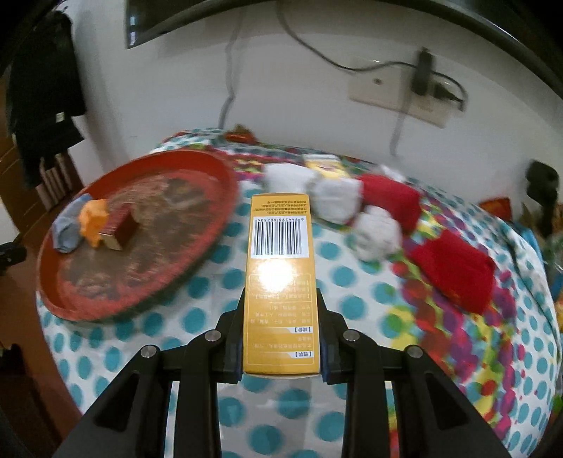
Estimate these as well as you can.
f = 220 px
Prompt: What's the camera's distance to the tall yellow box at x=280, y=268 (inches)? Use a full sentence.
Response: The tall yellow box at x=280, y=268 is at a depth of 3.6 in.

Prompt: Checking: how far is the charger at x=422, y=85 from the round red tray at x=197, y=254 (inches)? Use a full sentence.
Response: In the real scene, the charger at x=422, y=85 and the round red tray at x=197, y=254 are separated by 13.9 in, point to point.

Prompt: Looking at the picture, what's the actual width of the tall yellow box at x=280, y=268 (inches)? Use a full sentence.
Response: Edge to edge, the tall yellow box at x=280, y=268 spans 1.1 in.

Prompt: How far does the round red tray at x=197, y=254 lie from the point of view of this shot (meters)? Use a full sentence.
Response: Seen from the camera, the round red tray at x=197, y=254 lies at a depth of 0.167 m.

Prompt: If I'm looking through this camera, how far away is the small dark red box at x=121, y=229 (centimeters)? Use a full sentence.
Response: In this image, the depth of the small dark red box at x=121, y=229 is roughly 21.4 cm.

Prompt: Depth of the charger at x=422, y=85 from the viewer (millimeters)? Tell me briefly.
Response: The depth of the charger at x=422, y=85 is 197 mm.

